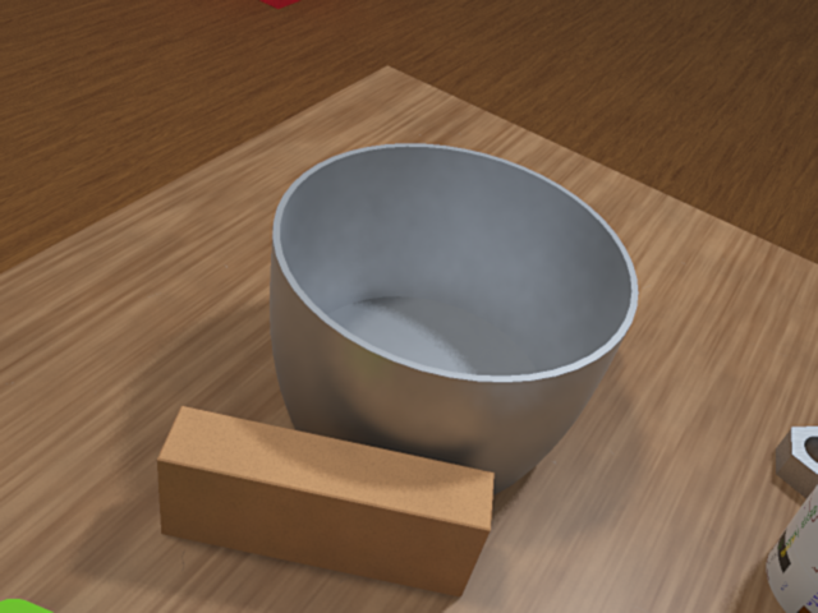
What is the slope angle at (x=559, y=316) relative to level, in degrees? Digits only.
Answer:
83
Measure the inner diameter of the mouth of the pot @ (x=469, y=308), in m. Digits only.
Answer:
0.180
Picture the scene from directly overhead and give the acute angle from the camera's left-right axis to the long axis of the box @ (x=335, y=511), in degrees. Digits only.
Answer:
7
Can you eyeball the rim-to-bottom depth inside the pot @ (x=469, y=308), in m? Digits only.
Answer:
0.109
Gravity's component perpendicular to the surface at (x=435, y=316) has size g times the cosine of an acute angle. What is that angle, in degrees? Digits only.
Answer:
0
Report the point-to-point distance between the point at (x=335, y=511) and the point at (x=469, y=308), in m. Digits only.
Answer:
0.213
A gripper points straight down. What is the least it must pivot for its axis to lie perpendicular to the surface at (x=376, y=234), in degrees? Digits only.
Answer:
84
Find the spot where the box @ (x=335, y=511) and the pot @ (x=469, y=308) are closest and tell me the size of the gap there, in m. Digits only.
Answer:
0.003
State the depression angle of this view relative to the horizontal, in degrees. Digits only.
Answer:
42
